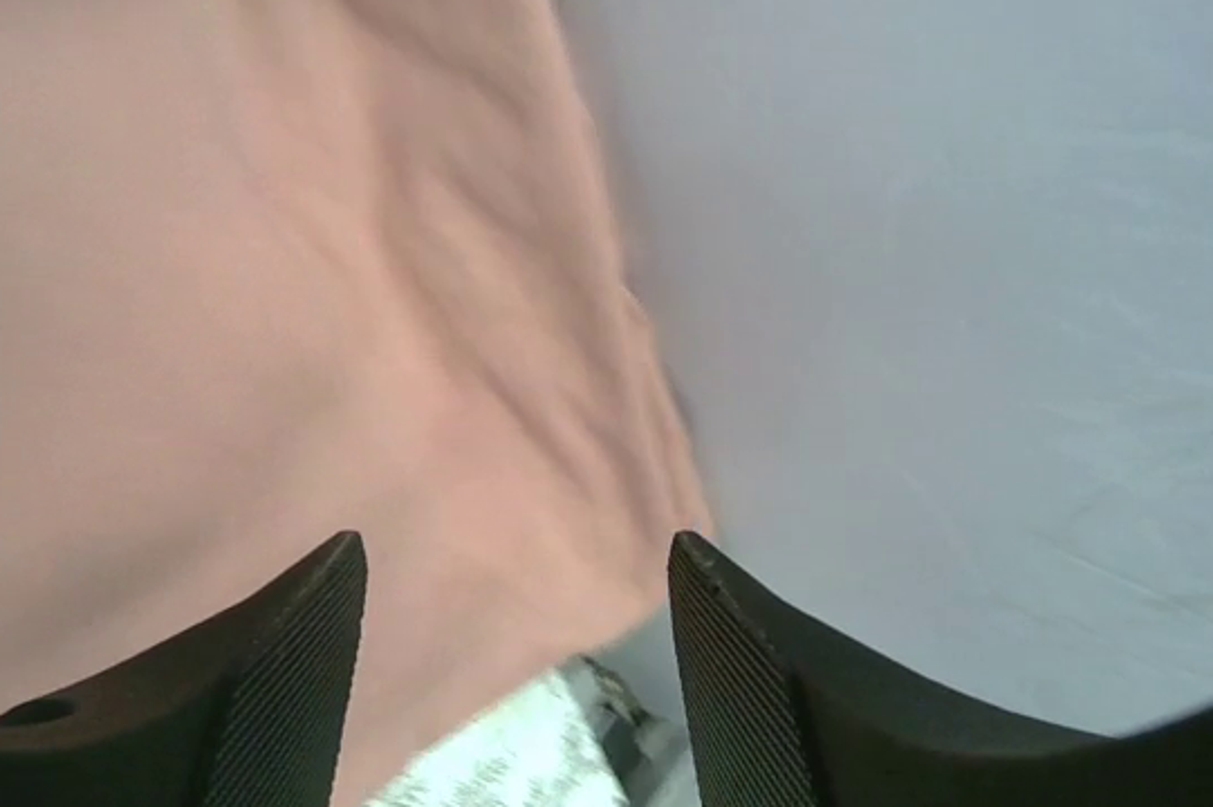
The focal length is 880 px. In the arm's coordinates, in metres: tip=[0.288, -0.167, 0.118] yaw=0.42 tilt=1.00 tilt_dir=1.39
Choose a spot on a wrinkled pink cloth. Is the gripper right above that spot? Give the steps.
Wrinkled pink cloth: pixel (216, 258)
Going straight down, the gripper lands at: (279, 487)
Gap right in the image ≈ -0.014 m
Gap up in the image ≈ 0.054 m
Image right, in the arm's axes = (cos(yaw), sin(yaw)) = (cos(0.42), sin(0.42)) = (0.913, 0.408)
Image up, in the arm's axes = (-sin(yaw), cos(yaw)) = (-0.408, 0.913)
Move = gap right × image right + gap up × image up = -0.014 × (0.913, 0.408) + 0.054 × (-0.408, 0.913) = (-0.035, 0.044) m
Goal = tip + move = (0.288, -0.167) + (-0.035, 0.044) = (0.253, -0.123) m
Distance to move = √((-0.035)² + 0.044²) = 0.056 m
Lined up (within 0.02 m)? 0.056 ≥ 0.02, so no
